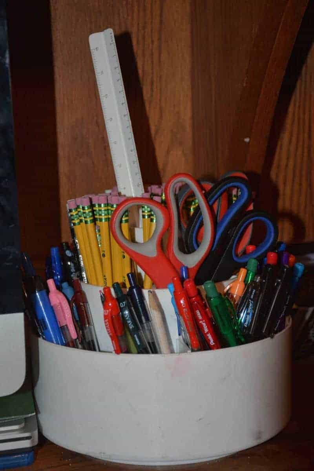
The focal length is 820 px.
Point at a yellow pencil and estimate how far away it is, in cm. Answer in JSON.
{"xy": [151, 231], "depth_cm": 67.3}
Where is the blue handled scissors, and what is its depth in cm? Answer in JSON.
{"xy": [229, 233], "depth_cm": 66.1}
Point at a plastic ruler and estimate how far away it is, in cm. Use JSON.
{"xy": [115, 113], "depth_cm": 69.1}
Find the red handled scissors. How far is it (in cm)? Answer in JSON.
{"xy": [163, 222], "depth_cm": 63.9}
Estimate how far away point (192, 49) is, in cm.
79.8
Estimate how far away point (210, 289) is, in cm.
61.1
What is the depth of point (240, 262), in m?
0.662
